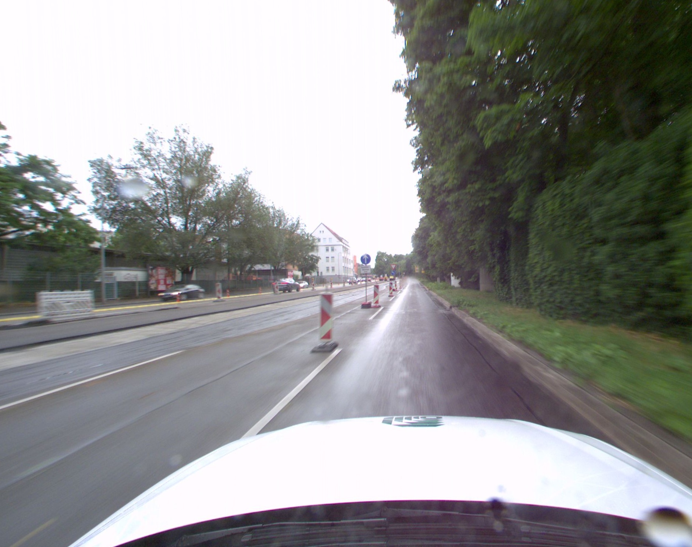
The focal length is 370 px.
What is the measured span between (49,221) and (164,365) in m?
28.6

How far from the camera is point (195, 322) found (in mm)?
15000

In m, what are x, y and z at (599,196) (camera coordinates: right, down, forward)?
(6.10, -1.82, 7.93)

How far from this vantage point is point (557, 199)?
9.40m

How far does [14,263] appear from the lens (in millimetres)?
40759

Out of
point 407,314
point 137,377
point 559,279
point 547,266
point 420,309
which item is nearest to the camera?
point 137,377

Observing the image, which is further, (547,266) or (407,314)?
(407,314)

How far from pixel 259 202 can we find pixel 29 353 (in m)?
43.5

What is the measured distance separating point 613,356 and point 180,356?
8186mm

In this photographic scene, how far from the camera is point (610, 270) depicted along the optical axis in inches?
294

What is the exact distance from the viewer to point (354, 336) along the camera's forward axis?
1019 cm

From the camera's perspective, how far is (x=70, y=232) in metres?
30.1

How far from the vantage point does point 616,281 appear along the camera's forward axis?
7.47 metres

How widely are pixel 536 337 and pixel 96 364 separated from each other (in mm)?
8604

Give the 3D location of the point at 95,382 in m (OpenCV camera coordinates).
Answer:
(-3.79, 1.68, 6.48)

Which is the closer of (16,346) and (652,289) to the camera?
(652,289)

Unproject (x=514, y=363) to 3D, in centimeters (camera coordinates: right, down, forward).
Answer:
(311, 163, 627)

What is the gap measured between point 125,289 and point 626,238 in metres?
40.7

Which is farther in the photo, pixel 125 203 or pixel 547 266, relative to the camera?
pixel 125 203

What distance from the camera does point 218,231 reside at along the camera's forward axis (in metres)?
48.4

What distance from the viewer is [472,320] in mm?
11789

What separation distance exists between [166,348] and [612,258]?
1067 centimetres

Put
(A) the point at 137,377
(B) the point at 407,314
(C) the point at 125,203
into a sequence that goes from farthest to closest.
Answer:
1. (C) the point at 125,203
2. (B) the point at 407,314
3. (A) the point at 137,377
